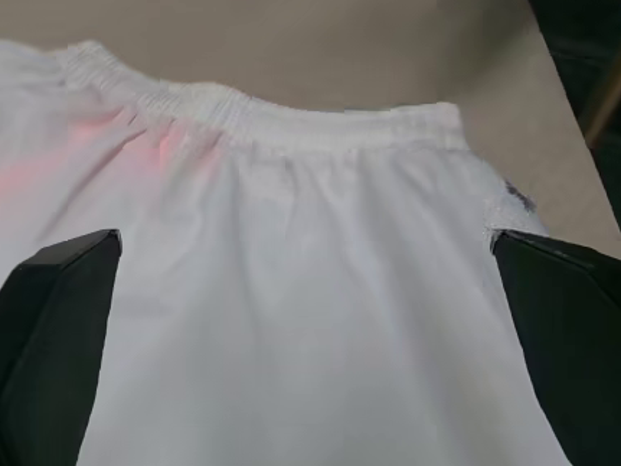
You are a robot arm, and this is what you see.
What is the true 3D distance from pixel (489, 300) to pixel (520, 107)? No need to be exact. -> 14 cm
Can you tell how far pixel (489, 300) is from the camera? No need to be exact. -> 22 cm
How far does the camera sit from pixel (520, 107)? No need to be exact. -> 31 cm
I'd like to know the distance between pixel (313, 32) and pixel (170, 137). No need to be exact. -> 14 cm
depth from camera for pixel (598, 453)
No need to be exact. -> 8 cm
